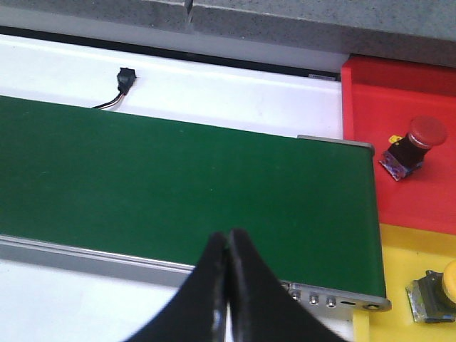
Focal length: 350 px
| the yellow tray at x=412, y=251 depth from viewpoint | 36.7 centimetres |
| distance from fingertips to the red cap | 32.3 centimetres |
| left or right from the gripper to the yellow tray | right |
